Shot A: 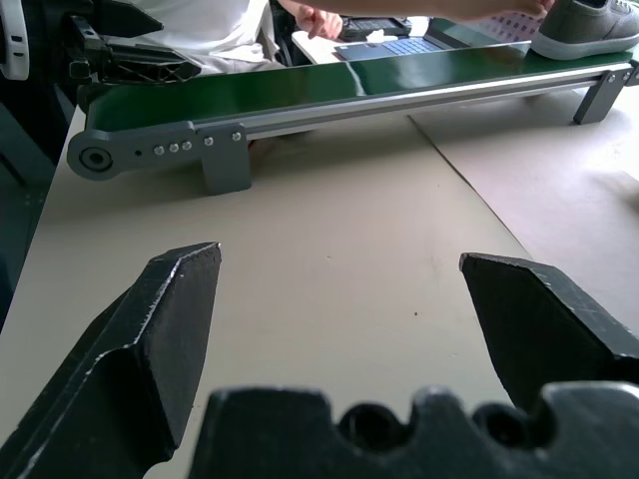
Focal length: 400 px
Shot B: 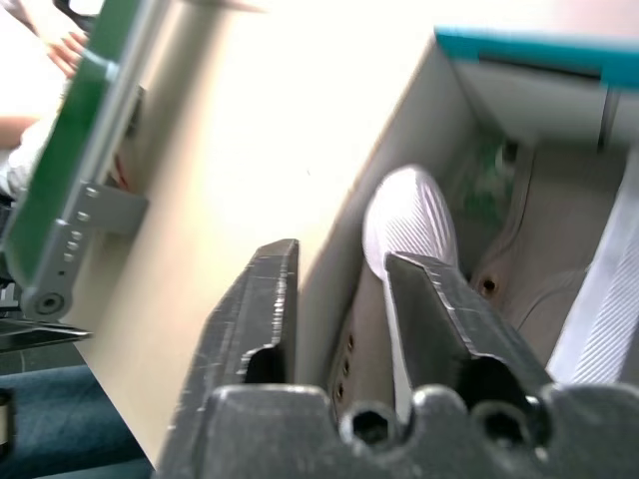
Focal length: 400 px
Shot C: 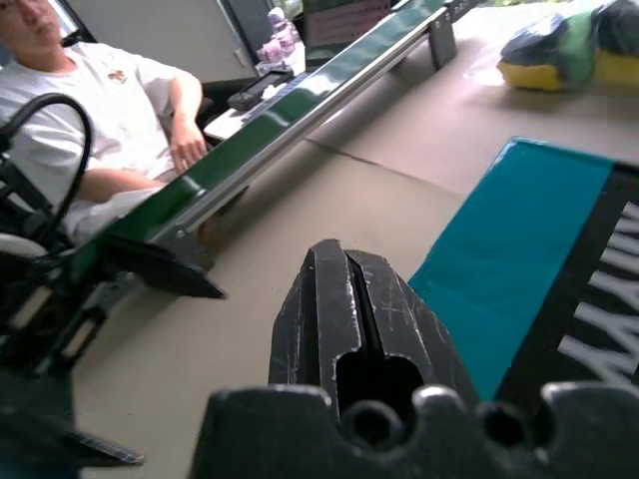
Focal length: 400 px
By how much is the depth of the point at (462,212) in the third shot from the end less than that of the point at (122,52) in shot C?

66.6 centimeters

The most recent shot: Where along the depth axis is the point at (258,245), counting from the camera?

42.8 centimeters

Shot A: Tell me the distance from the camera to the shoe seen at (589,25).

40.9 centimeters

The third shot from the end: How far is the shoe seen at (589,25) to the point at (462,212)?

25.8 centimeters

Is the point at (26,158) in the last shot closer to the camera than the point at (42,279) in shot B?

no

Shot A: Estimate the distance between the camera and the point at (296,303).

27.5 centimeters

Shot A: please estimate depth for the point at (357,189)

37.2 centimeters

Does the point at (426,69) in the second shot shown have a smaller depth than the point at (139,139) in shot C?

yes

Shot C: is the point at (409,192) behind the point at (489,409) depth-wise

yes

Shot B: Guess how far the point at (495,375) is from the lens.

6.0 centimeters

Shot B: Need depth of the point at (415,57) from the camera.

17.9 centimeters

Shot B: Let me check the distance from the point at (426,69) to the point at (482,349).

15.6 centimeters

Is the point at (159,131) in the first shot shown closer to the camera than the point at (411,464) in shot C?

no

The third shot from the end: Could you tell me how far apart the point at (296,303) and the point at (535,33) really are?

41.0 centimeters

